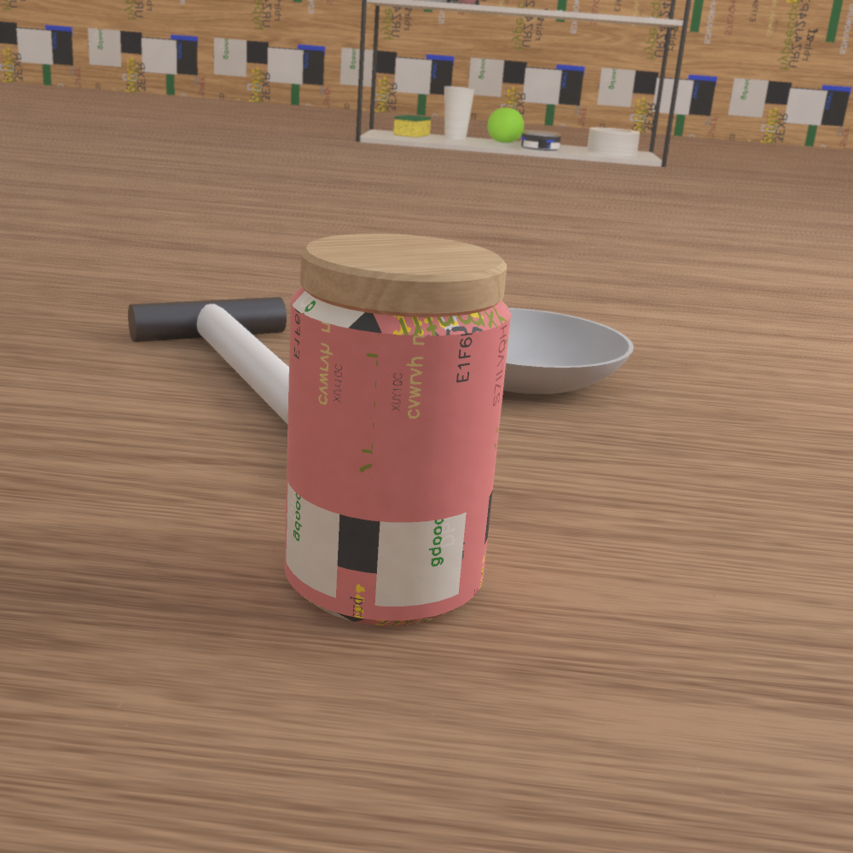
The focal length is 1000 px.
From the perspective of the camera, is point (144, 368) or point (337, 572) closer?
point (337, 572)

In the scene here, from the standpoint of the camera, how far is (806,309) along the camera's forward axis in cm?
95.9

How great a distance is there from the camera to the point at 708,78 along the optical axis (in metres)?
2.92

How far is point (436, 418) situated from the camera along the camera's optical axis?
1.173ft

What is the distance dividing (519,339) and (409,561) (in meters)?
0.39

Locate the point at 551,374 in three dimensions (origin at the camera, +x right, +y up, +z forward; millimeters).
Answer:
(78, 32, 623)

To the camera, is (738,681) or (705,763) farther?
(738,681)

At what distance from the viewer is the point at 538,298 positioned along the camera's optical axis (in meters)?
0.92

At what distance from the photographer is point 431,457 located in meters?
0.36

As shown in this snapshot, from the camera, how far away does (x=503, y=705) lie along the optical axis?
0.35m

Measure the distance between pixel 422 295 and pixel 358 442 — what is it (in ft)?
0.19

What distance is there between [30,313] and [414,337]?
51.2 cm

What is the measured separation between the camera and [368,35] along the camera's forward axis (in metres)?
2.95

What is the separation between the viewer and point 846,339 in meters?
0.86

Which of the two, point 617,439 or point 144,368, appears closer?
point 617,439

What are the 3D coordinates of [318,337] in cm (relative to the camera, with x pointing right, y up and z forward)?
(-3.8, 3.2, 35.5)

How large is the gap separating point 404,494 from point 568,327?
40.1 cm
